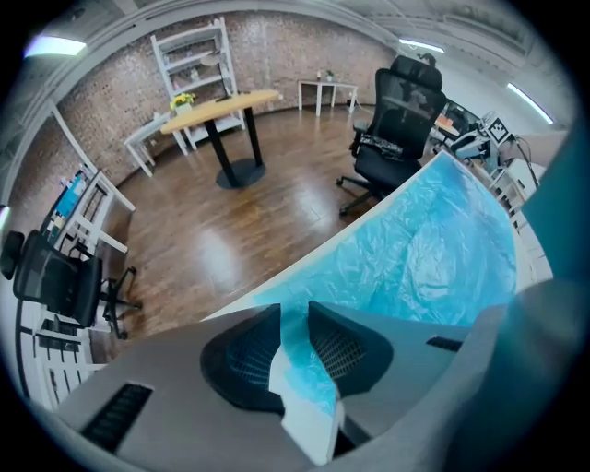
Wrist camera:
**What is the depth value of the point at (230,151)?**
It's about 176.4 cm away.

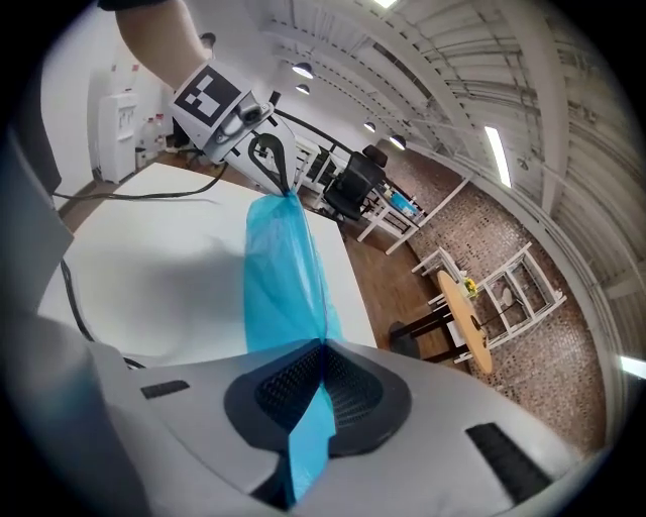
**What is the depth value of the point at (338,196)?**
It's about 180.6 cm away.

